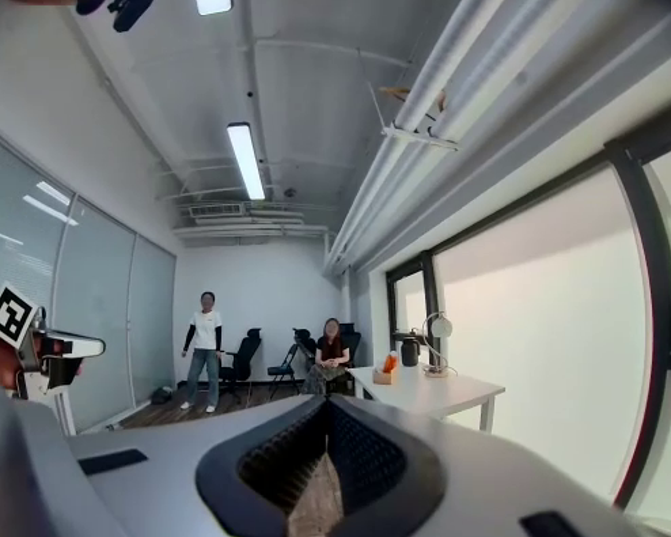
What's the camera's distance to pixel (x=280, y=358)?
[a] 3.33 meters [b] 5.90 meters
a
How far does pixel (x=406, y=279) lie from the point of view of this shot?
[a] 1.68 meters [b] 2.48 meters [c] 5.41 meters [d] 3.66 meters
b
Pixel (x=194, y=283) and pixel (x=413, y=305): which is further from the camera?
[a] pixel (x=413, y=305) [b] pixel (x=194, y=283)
b
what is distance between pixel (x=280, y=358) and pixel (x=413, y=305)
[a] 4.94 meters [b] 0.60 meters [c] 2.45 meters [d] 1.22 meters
c
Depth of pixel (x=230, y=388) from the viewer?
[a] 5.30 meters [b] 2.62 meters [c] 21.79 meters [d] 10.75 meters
b
